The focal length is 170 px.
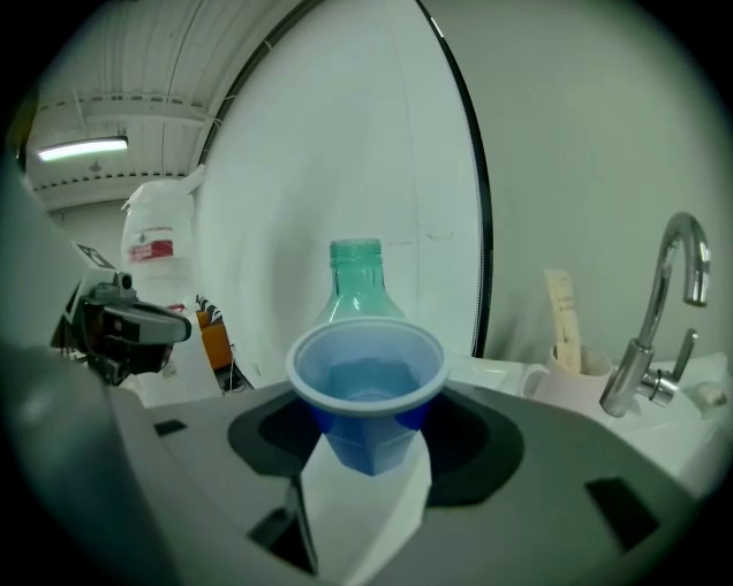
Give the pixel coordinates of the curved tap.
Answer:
(622,388)

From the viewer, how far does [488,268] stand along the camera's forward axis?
0.248 metres

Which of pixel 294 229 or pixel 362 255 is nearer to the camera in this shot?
pixel 362 255

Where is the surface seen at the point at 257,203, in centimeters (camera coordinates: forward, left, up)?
(57.7, 43.0, 35.3)

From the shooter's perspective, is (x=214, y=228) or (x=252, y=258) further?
(x=214, y=228)

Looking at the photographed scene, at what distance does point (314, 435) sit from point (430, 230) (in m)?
0.285

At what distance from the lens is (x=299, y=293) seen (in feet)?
1.612

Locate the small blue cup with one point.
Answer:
(369, 395)

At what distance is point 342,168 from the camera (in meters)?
0.332

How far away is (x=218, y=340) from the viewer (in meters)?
1.280

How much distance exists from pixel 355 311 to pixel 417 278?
0.141m

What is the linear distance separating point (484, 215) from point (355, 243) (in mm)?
209

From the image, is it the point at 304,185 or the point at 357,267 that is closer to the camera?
the point at 357,267

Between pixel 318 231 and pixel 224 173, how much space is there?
119.8cm

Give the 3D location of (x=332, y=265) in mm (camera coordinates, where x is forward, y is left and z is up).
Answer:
(207, 41, 34)

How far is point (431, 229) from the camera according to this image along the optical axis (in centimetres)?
25.7

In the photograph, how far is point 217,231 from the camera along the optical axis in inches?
41.76

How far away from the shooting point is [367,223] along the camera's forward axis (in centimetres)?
32.4

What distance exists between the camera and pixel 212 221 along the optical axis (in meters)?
1.152
